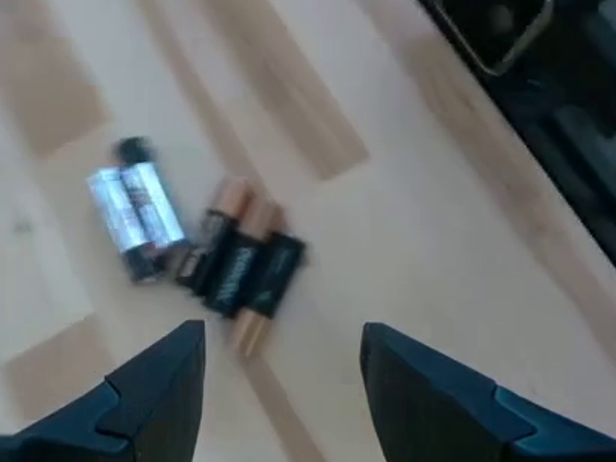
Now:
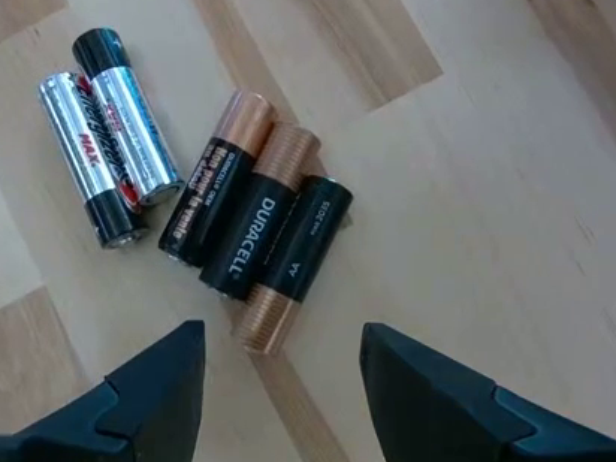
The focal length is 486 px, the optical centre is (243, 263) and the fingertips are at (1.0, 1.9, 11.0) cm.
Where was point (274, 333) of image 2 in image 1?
[253, 341]
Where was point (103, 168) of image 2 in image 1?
[133, 231]
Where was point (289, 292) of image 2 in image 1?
[263, 312]
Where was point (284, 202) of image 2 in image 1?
[258, 250]
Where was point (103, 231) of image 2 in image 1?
[134, 273]
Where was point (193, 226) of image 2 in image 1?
[196, 269]
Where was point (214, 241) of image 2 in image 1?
[211, 278]
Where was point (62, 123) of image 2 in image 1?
[105, 201]
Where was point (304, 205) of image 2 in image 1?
[271, 252]
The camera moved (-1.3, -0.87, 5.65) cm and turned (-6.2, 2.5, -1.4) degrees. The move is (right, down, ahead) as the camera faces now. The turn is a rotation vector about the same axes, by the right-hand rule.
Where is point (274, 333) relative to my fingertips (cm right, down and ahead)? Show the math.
Same point in image 1: (253, 341)
Lens distortion: small
Without the rotation = (253, 341) rotated by (6.2, -2.5, 1.4) degrees = (231, 288)
Disparity in y = 288 - 333 = -45 px
Pixels from centre = 288 - 263 = 25 px
Depth = (focal length * move down - pixels from centre * move ahead) / disparity = (486 * (-0.87) - 25 * 5.65) / (-45) = (-422.82 - 141.25) / (-45) = -564.07 / (-45) = 12.5 cm
Right of the camera = (x - centre x) * depth / focal length = (274 - 243) * 12.5 / 486 = 0.8 cm
Down from the camera = (y - centre y) * depth / focal length = (333 - 263) * 12.5 / 486 = 1.8 cm
Offset = (right, down, depth) - fingertips = (0.8, 1.8, 12.5) - (1.0, 1.9, 11.0) = (-0.2, -0.1, 1.5) cm
If I closed now, would that point be between the fingertips? maybe
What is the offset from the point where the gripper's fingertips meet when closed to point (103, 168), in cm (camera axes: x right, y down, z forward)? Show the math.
Same point in image 1: (133, 231)
Lens distortion: small
Without the rotation = (133, 231) rotated by (6.2, -2.5, 1.4) degrees = (110, 174)
Disparity in x = 110 - 103 = 7 px, too small to triangulate
Depth by eye ~ 12.8 cm
Right of the camera = (x - centre x) * depth / focal length = (103 - 243) * 12.8 / 486 = -3.7 cm
Down from the camera = (y - centre y) * depth / focal length = (168 - 263) * 12.8 / 486 = -2.5 cm
Offset = (right, down, depth) - fingertips = (-3.7, -2.5, 12.8) - (1.0, 1.9, 11.0) = (-4.7, -4.4, 1.8) cm
If I closed now, would that point be between the fingertips? no
